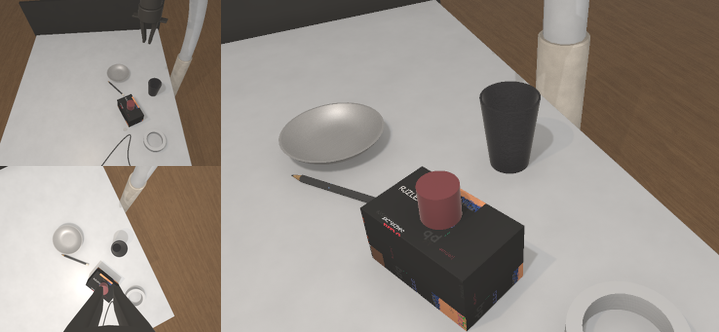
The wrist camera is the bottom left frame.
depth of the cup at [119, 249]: 54.1 cm.
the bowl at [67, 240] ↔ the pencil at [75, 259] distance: 10.6 cm.
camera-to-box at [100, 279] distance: 47.3 cm.
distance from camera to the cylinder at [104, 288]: 43.9 cm.
